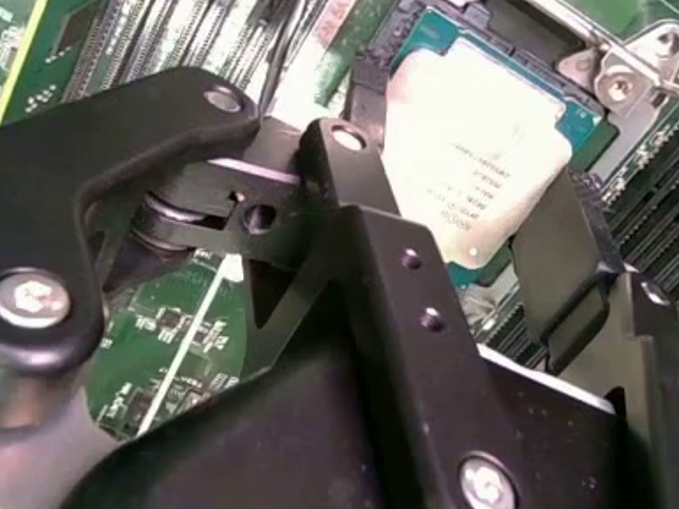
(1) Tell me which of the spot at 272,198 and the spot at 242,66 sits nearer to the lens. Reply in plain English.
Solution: The spot at 272,198 sits closer.
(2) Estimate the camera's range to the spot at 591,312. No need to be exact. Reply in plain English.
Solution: I'd estimate 116 millimetres.
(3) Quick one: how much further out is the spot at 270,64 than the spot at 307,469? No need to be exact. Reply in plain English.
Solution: Looks like 84 millimetres.
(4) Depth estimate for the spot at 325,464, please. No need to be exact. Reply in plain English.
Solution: Somewhere near 66 millimetres.
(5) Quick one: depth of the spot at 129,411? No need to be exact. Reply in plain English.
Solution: Its depth is about 214 millimetres.
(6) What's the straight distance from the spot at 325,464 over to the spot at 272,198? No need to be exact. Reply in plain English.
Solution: Just about 50 millimetres.
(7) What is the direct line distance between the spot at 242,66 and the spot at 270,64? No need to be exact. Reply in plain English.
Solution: Estimated: 6 millimetres.
